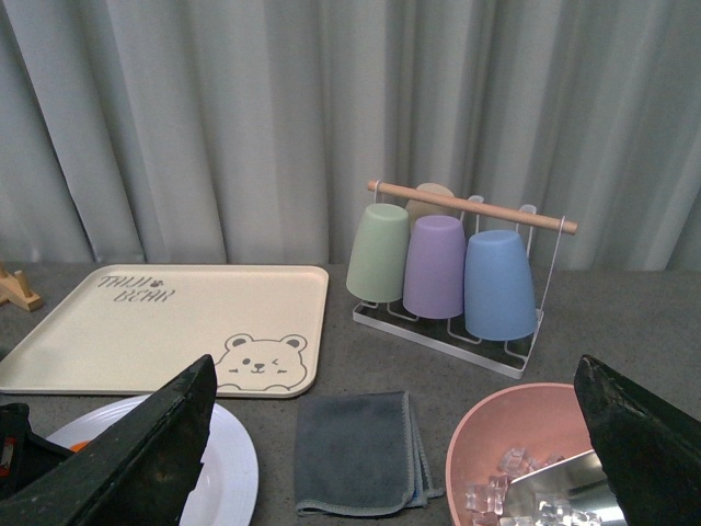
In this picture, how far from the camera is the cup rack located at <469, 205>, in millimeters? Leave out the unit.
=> 514
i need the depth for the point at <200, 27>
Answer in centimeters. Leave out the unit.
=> 57.3
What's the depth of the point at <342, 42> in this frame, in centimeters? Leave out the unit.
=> 59.2
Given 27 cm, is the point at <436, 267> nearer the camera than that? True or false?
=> False.
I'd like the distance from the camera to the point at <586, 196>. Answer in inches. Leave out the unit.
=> 26.7
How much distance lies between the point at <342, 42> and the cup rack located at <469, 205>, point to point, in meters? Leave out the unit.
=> 0.290
